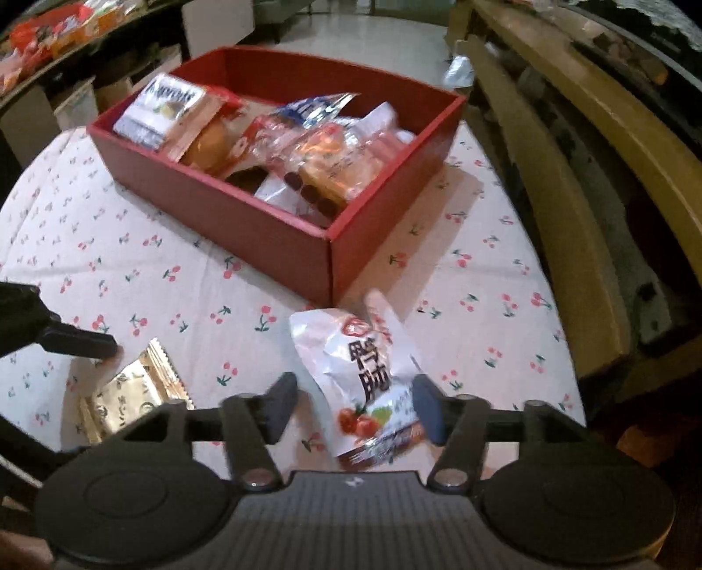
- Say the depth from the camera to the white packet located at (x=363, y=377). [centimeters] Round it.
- 15 cm.
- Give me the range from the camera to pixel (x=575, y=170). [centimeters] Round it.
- I'd estimate 25 cm.
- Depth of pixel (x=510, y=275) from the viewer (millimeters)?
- I'd say 217 mm.
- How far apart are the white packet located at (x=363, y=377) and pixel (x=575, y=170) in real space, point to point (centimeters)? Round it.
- 29 cm or so.
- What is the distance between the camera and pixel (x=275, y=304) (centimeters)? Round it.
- The depth is 20 cm.
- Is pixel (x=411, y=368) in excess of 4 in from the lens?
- yep
